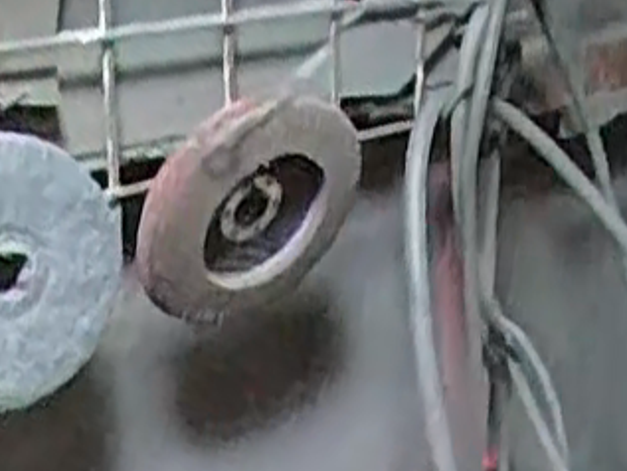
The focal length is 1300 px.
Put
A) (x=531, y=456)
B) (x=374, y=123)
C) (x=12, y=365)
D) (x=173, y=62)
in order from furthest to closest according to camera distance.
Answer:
(x=531, y=456), (x=374, y=123), (x=173, y=62), (x=12, y=365)

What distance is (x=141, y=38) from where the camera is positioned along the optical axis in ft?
1.492

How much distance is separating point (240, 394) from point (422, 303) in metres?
0.095

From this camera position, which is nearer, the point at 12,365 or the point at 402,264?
the point at 12,365

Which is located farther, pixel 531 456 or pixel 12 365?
pixel 531 456

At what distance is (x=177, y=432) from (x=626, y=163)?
38.3 centimetres

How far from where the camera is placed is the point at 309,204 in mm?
508

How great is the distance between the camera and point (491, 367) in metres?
0.691

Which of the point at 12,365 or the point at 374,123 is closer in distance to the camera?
the point at 12,365

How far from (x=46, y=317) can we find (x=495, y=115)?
0.826ft

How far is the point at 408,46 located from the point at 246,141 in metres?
0.130

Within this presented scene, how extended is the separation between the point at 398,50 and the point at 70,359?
20.5 centimetres

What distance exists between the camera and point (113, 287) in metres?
0.448

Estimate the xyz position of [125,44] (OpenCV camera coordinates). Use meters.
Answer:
(-0.064, -0.065, 0.451)

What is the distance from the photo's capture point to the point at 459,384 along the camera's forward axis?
0.695 m

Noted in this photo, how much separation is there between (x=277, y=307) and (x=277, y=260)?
30mm

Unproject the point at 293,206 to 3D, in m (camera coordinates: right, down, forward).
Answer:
(-0.008, -0.011, 0.505)

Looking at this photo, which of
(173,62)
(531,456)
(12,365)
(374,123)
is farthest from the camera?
(531,456)

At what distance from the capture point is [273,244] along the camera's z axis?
51.1 cm

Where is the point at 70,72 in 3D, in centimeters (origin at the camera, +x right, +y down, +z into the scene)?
(-8.2, -5.5, 44.6)

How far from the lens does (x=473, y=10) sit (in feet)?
1.854

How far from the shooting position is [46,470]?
0.532m

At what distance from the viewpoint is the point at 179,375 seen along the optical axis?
553 millimetres
